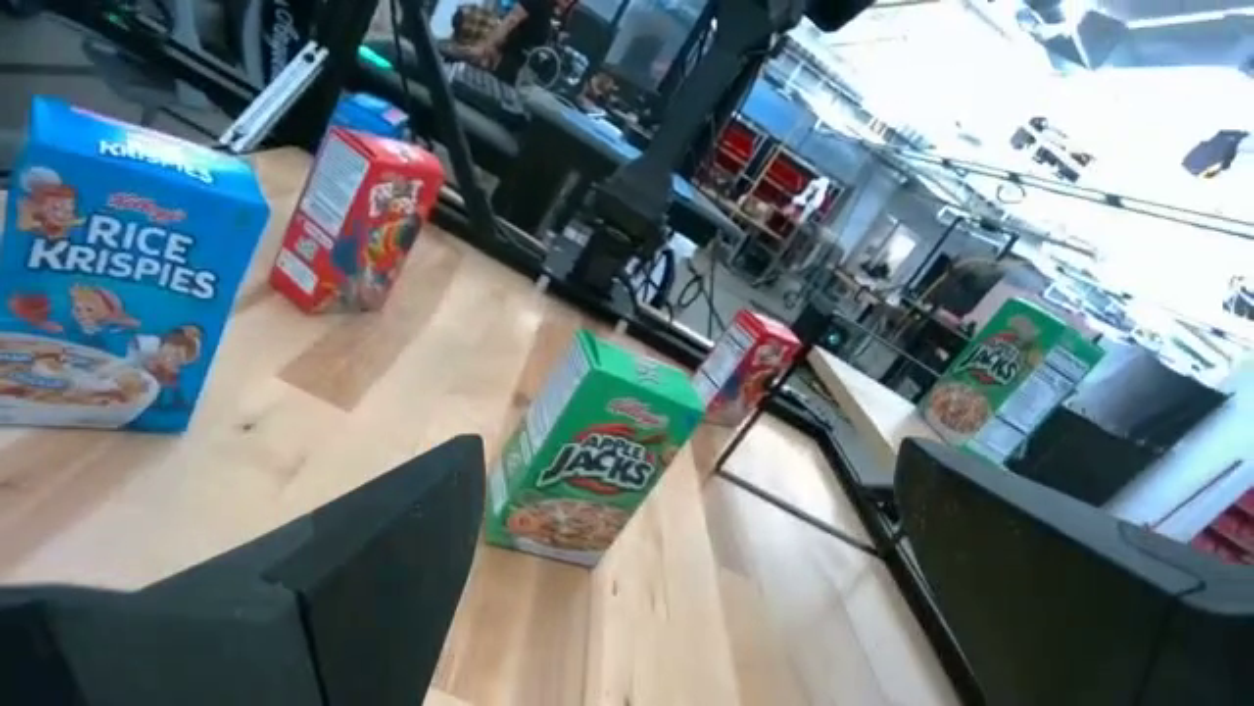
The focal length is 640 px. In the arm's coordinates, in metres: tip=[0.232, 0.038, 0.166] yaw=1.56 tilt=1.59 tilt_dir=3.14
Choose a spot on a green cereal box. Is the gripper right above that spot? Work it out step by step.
Green cereal box: at (608, 424)
Spot straight below the gripper: below the picture
Error right in the picture ≈ 0.022 m
Error up in the picture ≈ 0.195 m
Picture right, in the arm's axes = (cos(yaw), sin(yaw)) = (cos(1.56), sin(1.56)) = (0.011, 1.000)
Picture up, in the arm's axes = (-sin(yaw), cos(yaw)) = (-1.000, 0.011)
Move = error right * picture right + error up * picture up = 0.022 * (0.011, 1.000) + 0.195 * (-1.000, 0.011) = (-0.195, 0.024) m
New position = tip + move = (0.232, 0.038) + (-0.195, 0.024) = (0.037, 0.062) m
Length of the move = sqrt((-0.195)^2 + 0.024^2) = 0.196 m
Lined up (within 0.02 m)? 0.196 >= 0.02, so no
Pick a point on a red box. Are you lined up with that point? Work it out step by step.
Red box: at (377, 177)
Spot straight below the gripper: below the picture
Error right in the picture ≈ -0.165 m
Error up in the picture ≈ 0.322 m
Picture right, in the arm's axes = (cos(yaw), sin(yaw)) = (cos(1.56), sin(1.56)) = (0.011, 1.000)
Picture up, in the arm's axes = (-sin(yaw), cos(yaw)) = (-1.000, 0.011)
Move = error right * picture right + error up * picture up = -0.165 * (0.011, 1.000) + 0.322 * (-1.000, 0.011) = (-0.324, -0.161) m
New position = tip + move = (0.232, 0.038) + (-0.324, -0.161) = (-0.092, -0.123) m
Length of the move = sqrt((-0.324)^2 + (-0.161)^2) = 0.362 m
Lined up (within 0.02 m)? 0.362 >= 0.02, so no
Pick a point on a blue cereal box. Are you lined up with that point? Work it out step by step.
Blue cereal box: at (138, 212)
Spot straight below the gripper: below the picture
Error right in the picture ≈ -0.181 m
Error up in the picture ≈ 0.138 m
Picture right, in the arm's axes = (cos(yaw), sin(yaw)) = (cos(1.56), sin(1.56)) = (0.011, 1.000)
Picture up, in the arm's axes = (-sin(yaw), cos(yaw)) = (-1.000, 0.011)
Move = error right * picture right + error up * picture up = -0.181 * (0.011, 1.000) + 0.138 * (-1.000, 0.011) = (-0.140, -0.179) m
New position = tip + move = (0.232, 0.038) + (-0.140, -0.179) = (0.092, -0.141) m
Length of the move = sqrt((-0.140)^2 + (-0.179)^2) = 0.227 m
Lined up (within 0.02 m)? 0.227 >= 0.02, so no
